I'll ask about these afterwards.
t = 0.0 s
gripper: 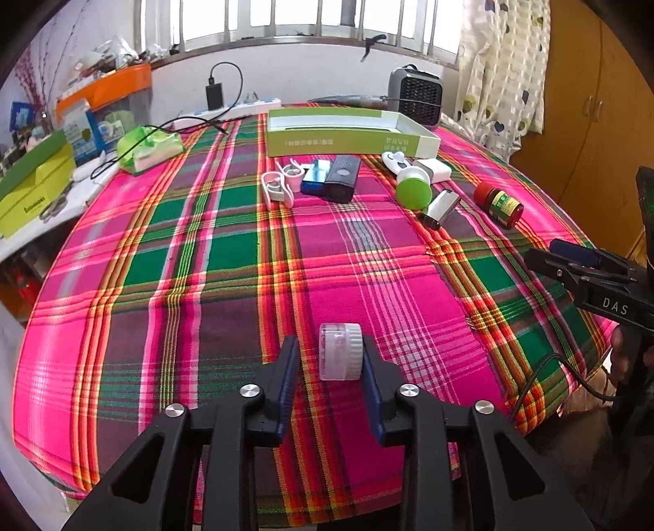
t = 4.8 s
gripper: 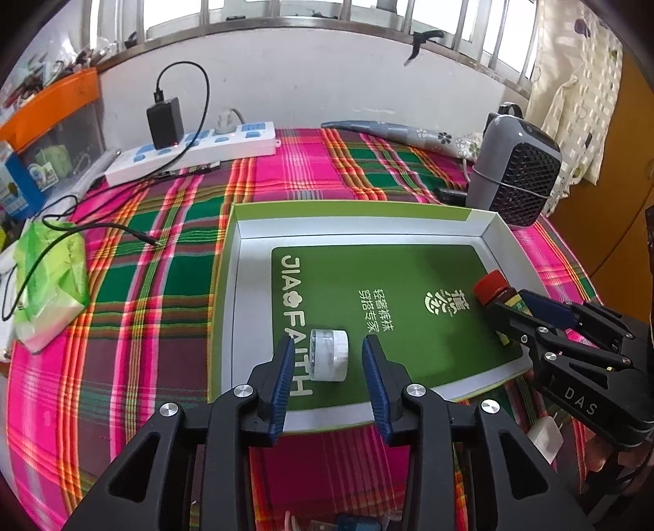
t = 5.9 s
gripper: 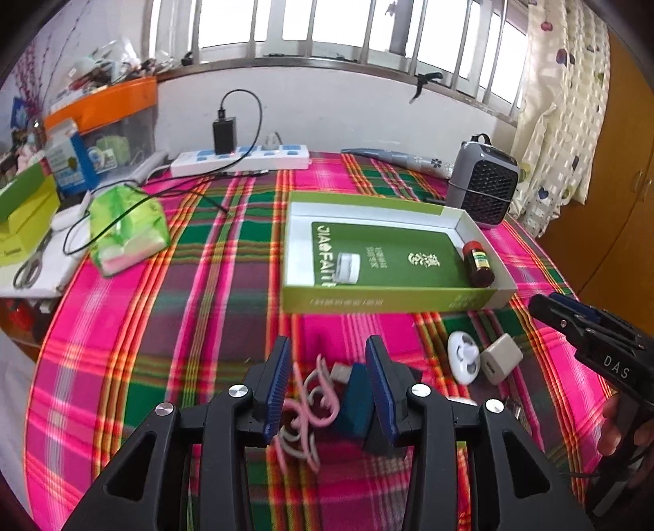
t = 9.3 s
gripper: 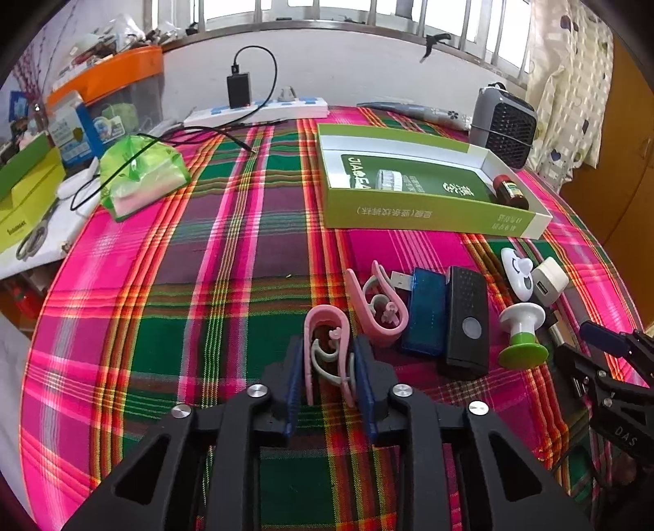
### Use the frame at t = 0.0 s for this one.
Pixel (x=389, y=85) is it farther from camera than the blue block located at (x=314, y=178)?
Yes

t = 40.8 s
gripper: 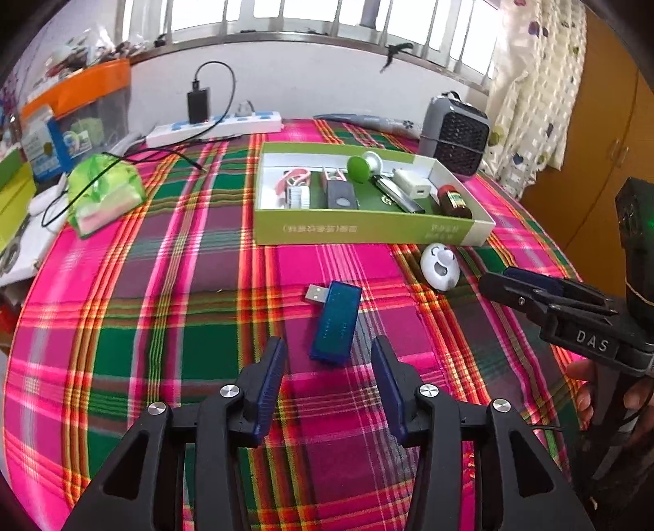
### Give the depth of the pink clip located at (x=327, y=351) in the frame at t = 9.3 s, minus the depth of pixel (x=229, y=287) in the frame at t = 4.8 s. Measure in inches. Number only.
-0.8

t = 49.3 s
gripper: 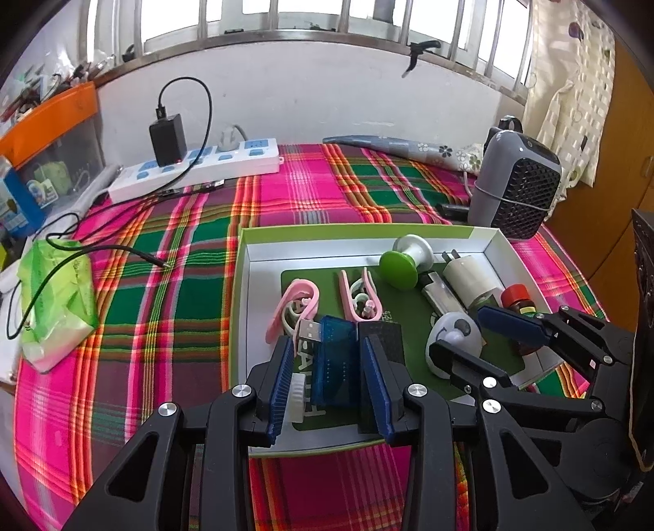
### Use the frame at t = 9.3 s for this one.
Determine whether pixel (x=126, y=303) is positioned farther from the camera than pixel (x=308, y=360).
Yes

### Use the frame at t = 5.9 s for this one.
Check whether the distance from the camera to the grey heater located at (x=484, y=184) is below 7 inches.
No

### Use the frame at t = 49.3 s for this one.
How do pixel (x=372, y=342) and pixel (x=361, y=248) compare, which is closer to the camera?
pixel (x=372, y=342)

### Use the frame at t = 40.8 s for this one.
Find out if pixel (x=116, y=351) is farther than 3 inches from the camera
Yes

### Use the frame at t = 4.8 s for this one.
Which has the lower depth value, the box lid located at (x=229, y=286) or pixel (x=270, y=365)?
pixel (x=270, y=365)

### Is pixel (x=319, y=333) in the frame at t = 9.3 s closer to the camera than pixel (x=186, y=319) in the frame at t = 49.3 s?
Yes

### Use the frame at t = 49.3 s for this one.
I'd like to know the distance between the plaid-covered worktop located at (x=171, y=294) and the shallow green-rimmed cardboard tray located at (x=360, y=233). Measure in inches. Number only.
6.1

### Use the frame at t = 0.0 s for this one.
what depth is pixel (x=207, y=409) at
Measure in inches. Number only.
2.7

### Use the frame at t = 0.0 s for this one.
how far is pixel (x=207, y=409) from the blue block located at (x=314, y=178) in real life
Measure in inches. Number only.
7.9

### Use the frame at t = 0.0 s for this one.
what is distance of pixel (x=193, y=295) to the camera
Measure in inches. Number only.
5.7

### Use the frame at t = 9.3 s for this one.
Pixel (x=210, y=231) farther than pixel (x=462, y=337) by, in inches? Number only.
2.7

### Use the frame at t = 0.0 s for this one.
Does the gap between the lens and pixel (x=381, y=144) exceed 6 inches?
Yes

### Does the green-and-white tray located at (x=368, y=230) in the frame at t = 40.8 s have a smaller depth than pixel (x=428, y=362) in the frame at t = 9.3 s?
No

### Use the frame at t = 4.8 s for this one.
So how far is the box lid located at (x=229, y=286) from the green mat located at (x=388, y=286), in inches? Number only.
4.2

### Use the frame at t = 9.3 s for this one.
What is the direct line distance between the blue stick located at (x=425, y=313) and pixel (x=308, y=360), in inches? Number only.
2.6

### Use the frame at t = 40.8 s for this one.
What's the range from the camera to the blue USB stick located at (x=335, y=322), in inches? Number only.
5.7

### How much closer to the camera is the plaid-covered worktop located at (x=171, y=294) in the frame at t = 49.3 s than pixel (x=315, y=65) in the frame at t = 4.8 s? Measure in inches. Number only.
7.7

